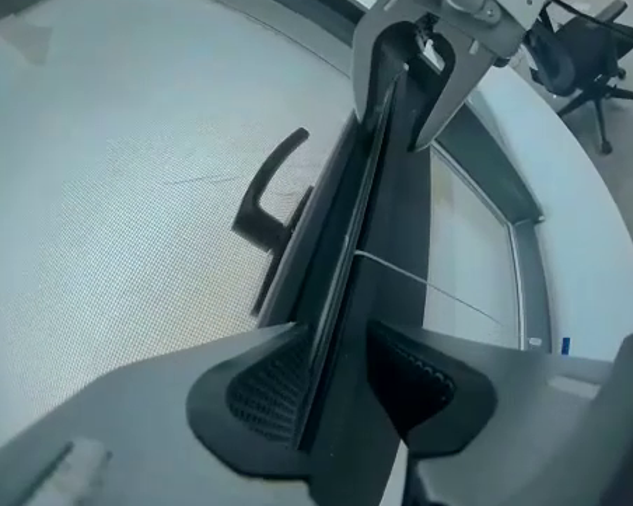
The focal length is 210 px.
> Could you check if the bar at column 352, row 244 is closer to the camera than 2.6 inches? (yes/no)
No
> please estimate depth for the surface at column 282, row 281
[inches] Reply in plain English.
It's about 4.4 inches away.
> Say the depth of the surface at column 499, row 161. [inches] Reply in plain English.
Roughly 15.6 inches.
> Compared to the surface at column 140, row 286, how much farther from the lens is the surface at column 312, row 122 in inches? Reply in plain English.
Depth difference is 4.4 inches.
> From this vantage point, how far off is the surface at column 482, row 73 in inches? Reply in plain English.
Around 3.5 inches.
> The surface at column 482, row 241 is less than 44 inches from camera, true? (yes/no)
Yes
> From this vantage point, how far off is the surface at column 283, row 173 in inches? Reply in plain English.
Depth: 8.3 inches.
